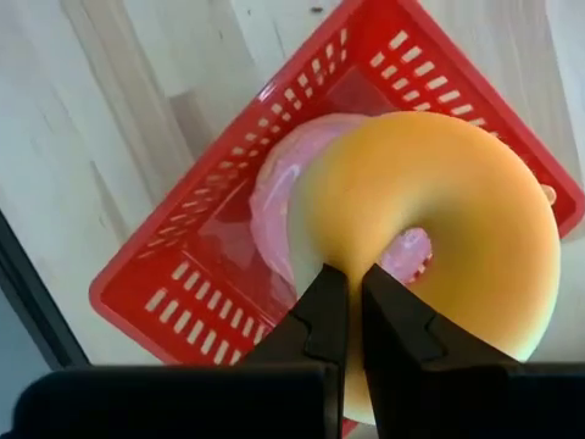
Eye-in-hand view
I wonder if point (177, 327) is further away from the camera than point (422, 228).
Yes
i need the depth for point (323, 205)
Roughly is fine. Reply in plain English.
It's 10 centimetres away.
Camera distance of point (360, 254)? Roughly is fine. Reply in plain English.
Around 10 centimetres.
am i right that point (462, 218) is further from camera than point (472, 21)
No
